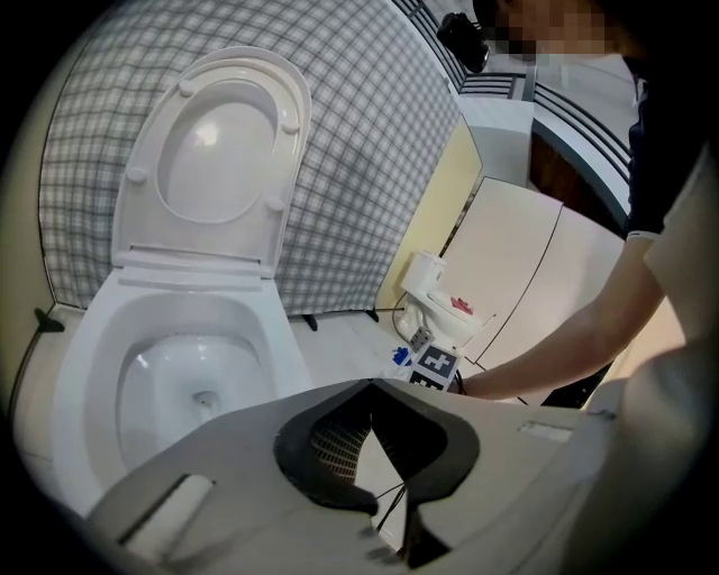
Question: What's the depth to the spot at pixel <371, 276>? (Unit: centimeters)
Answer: About 115 centimeters

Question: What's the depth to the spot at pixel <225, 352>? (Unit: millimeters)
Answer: About 315 millimeters

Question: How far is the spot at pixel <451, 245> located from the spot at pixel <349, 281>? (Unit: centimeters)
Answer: About 125 centimeters

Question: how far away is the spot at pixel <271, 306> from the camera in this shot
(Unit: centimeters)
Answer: About 32 centimeters

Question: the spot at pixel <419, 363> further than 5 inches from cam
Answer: Yes

